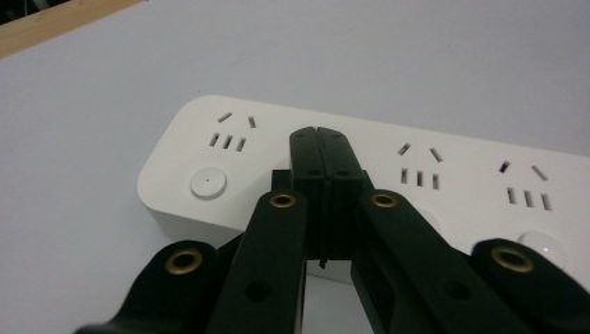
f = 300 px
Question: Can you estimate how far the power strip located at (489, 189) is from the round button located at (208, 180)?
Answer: 0.11 m

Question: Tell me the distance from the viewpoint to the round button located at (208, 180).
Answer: It's roughly 0.12 m from the lens.

